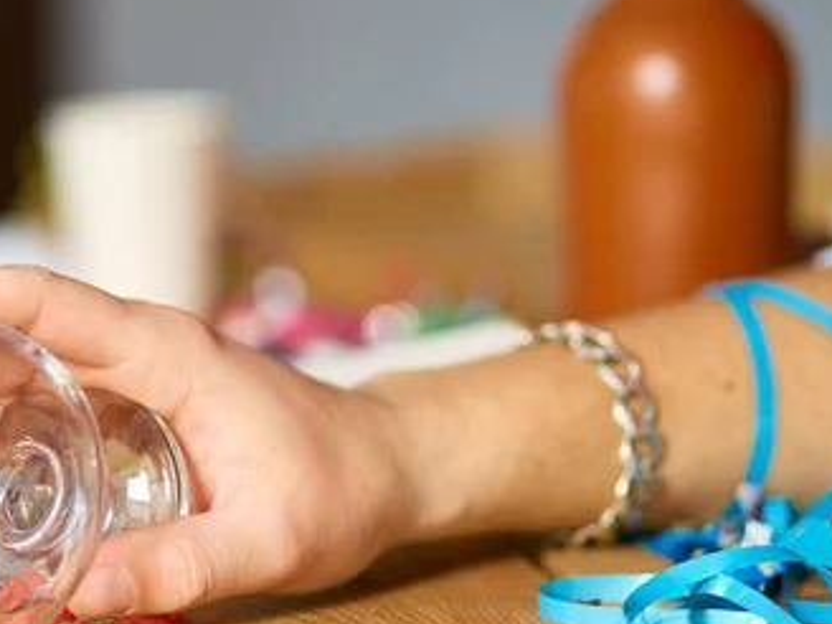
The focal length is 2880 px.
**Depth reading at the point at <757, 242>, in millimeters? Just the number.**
976

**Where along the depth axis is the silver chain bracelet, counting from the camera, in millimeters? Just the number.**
795

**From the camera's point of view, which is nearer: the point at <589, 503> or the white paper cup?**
point at <589, 503>

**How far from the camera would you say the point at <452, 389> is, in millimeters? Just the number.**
787

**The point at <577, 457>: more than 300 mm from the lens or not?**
yes

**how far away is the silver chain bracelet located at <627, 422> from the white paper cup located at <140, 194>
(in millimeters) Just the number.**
362

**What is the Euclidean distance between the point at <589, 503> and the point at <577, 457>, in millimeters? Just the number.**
13

